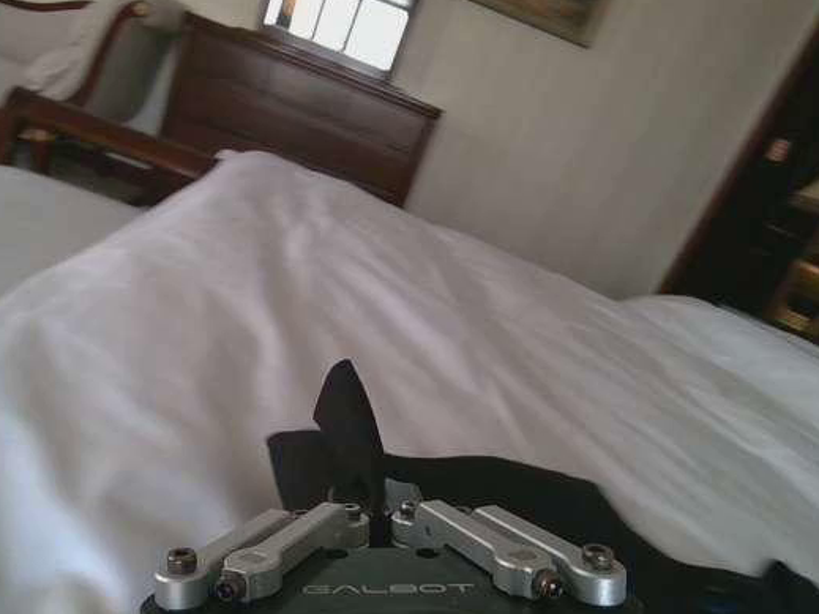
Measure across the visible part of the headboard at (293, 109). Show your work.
Actual span ≈ 111.1 cm
Edges: (175, 78), (424, 144)
Apparent span = sqrt((424 - 175)^2 + (144 - 78)^2) = 258 px
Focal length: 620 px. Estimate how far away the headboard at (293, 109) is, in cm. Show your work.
Distance from the camera = focal length * actual span / apparent span = 620 * 111.1 / 258 = 267.0 cm
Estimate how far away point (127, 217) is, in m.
1.25
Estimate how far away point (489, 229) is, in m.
3.35
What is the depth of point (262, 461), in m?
0.34
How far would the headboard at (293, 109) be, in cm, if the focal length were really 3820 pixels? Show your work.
Distance from the camera = focal length * actual span / apparent span = 3820 * 111.1 / 258 = 1645.0 cm
